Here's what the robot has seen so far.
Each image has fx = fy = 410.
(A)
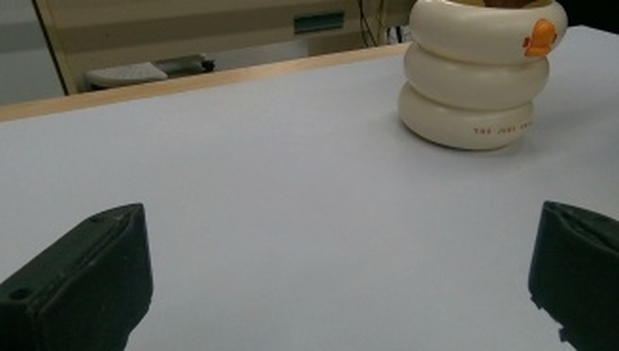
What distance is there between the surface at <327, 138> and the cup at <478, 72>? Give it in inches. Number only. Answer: 4.6
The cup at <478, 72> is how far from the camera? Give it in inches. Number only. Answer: 11.0
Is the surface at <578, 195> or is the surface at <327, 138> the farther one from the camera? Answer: surface at <327, 138>
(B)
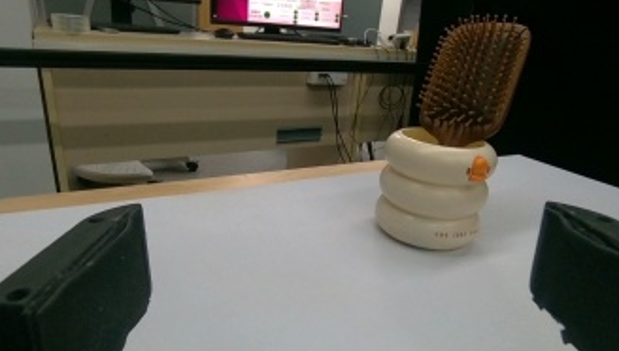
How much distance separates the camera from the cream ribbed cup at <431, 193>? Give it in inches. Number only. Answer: 14.4
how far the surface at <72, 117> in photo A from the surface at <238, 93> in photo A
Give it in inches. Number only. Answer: 5.9
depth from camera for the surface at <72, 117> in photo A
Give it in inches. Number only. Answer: 13.8
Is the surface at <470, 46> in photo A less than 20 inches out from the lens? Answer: yep
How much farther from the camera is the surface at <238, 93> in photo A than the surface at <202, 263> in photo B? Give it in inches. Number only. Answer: 2.7
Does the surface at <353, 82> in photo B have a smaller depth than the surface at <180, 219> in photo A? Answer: nope
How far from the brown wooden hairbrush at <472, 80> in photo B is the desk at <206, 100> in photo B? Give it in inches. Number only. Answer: 48.5
